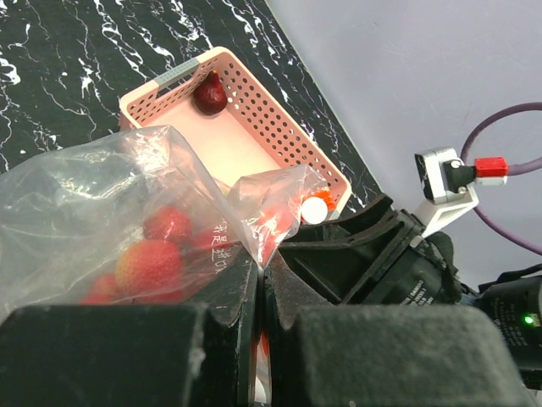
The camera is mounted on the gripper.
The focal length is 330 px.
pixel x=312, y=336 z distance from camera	3.2 cm
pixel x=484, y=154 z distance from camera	60.0 cm
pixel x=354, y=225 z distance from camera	30.3 cm
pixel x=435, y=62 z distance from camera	60.0 cm
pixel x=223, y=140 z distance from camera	52.3 cm
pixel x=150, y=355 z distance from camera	3.0 cm
